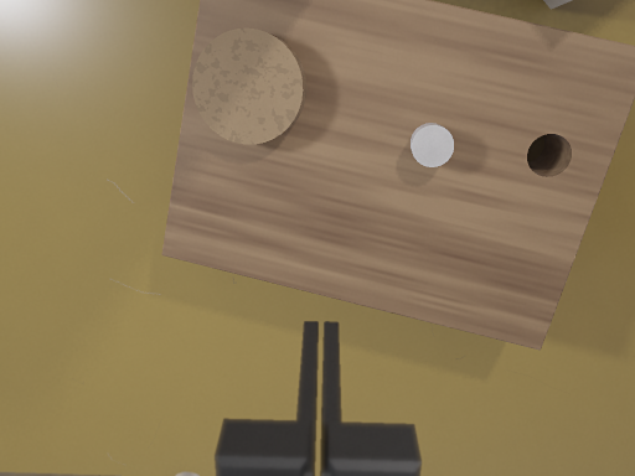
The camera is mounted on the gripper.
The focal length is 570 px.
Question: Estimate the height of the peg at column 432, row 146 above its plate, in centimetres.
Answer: 1.1

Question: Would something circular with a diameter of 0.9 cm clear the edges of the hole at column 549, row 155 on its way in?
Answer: yes

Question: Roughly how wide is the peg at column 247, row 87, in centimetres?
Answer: 4.1

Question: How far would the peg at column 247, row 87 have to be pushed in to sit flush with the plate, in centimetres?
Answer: 1.1

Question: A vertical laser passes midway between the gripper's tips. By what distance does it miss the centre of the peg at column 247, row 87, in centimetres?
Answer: 6.8

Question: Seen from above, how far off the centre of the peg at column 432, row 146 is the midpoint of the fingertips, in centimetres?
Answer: 4.8

